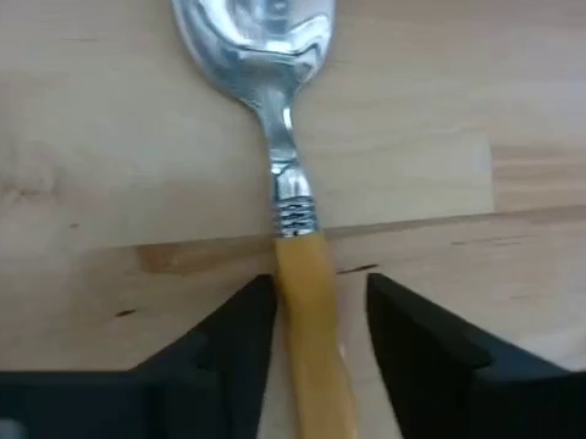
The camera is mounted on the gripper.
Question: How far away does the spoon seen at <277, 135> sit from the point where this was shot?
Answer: 0.107 m

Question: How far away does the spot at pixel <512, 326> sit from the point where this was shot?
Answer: 0.136 m

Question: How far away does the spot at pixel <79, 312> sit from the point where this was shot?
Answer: 0.097 m

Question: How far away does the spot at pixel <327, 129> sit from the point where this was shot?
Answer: 0.116 m

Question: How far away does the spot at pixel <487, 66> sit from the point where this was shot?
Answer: 0.132 m

